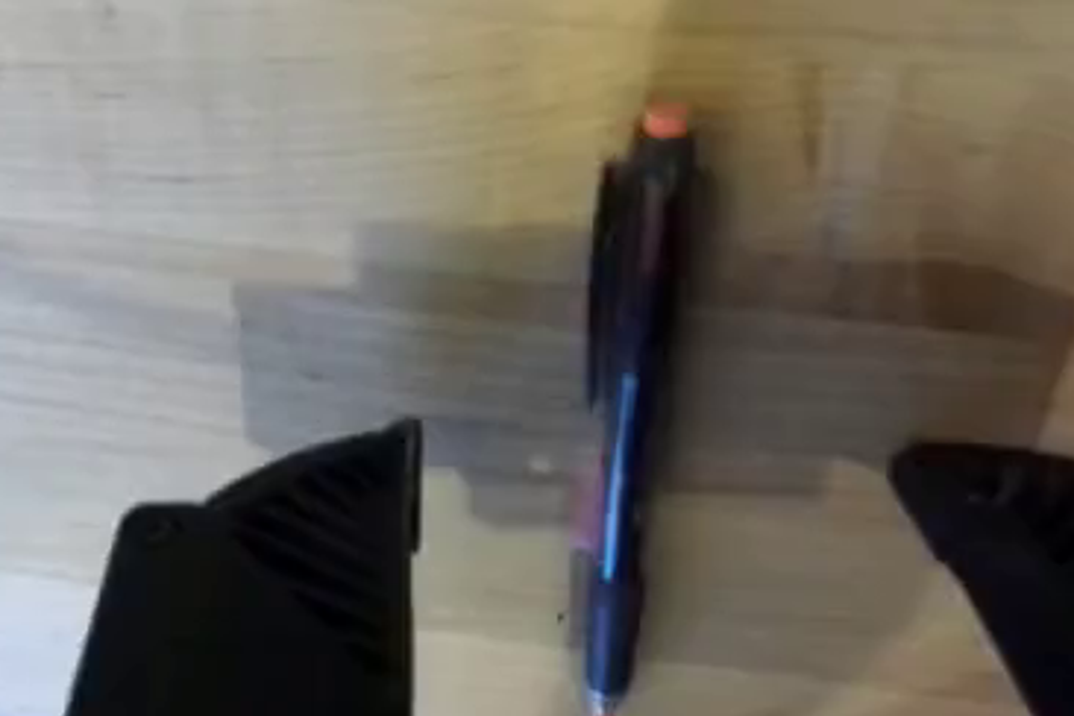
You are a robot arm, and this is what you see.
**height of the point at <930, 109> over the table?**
0.0 centimeters

